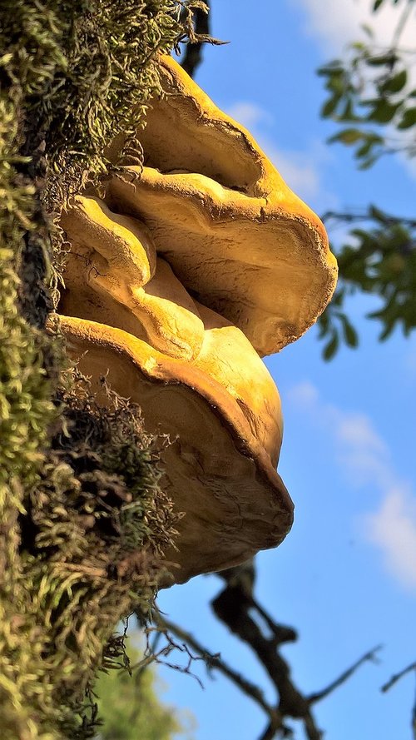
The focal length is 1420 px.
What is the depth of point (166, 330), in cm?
73.6
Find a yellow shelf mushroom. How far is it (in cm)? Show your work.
Location: (200, 311)
Opposite edges: (167, 57), (225, 565)
Span in pixels = √((225 - 167)² + (565 - 57)²) = 511 px
Real span ≈ 27.0 cm
Distance = focal length · real span / span in pixels = 1420 · 27.0 / 511 = 75.0 cm
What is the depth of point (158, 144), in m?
0.754
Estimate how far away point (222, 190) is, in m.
0.748
